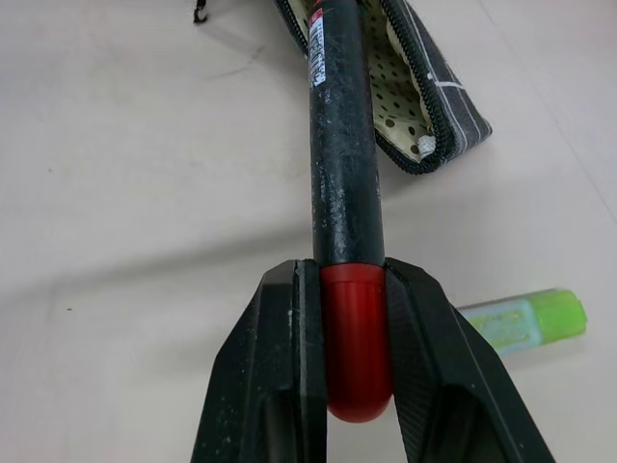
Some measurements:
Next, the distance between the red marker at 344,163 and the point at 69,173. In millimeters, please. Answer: approx. 138 millimetres
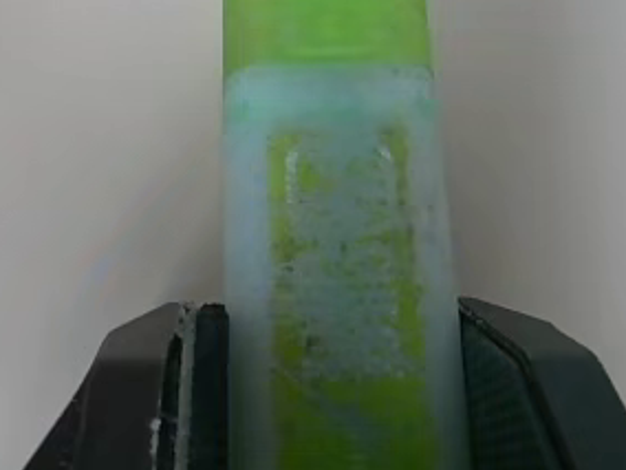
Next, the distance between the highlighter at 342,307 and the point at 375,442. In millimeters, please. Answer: approx. 13 millimetres
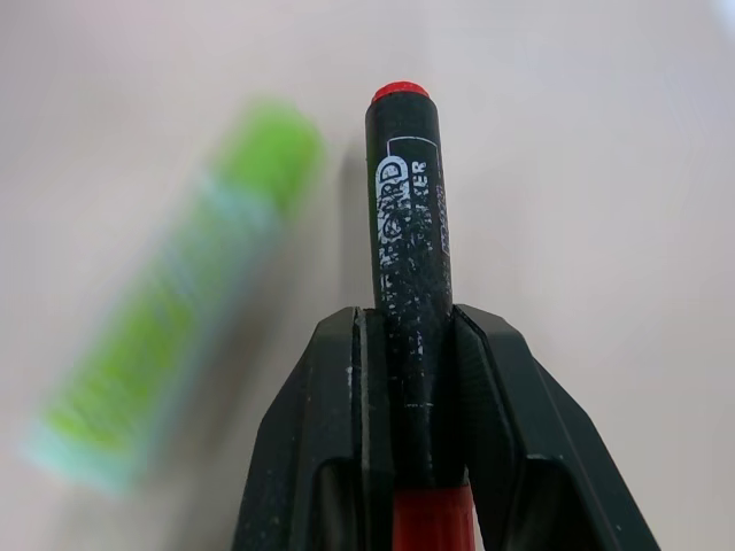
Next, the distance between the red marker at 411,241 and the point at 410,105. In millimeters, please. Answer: approx. 35 millimetres
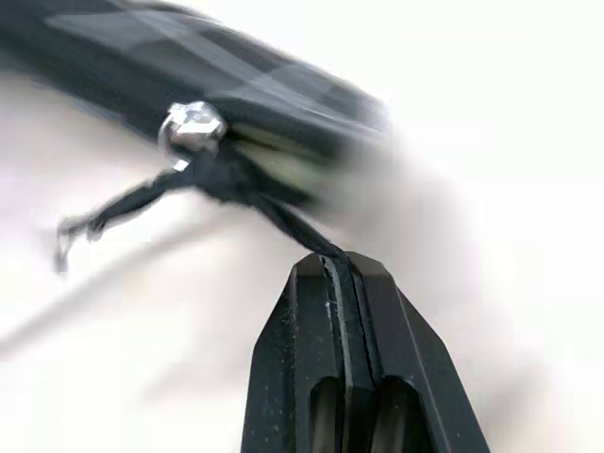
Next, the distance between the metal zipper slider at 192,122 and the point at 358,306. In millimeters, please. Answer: approx. 58 millimetres
